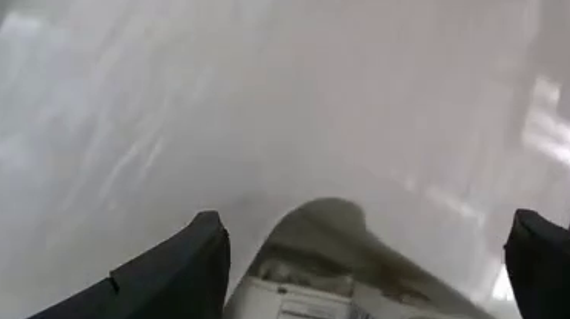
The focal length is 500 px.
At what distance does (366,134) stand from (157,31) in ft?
0.353

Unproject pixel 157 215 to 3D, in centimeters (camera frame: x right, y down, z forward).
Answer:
(-5.2, 2.3, 21.0)

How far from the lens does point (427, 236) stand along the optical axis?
258mm

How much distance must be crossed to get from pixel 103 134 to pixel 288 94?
0.081 m

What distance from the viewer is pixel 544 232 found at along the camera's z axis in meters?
0.088

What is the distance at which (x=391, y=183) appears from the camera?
9.85 inches

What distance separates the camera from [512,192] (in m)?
0.280

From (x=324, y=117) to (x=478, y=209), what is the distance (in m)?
0.107

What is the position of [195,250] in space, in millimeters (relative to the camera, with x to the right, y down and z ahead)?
(-15, 15, 86)

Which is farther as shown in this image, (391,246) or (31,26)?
(391,246)

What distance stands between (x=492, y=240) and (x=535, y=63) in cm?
10.9

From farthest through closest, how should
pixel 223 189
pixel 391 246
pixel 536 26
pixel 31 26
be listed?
pixel 536 26, pixel 391 246, pixel 223 189, pixel 31 26

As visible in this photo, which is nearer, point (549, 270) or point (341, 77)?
point (549, 270)

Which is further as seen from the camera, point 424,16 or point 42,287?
point 424,16

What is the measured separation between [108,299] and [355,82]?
0.629ft

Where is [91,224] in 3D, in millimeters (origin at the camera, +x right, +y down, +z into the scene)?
(-75, 25, 201)

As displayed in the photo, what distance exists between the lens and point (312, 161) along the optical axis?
0.769 feet

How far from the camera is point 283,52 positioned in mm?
229

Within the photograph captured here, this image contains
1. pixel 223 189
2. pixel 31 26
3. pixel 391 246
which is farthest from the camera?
pixel 391 246

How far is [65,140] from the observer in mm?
197

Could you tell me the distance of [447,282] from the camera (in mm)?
263

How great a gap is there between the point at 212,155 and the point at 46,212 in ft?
0.220

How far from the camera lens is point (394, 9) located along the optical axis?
0.818 ft
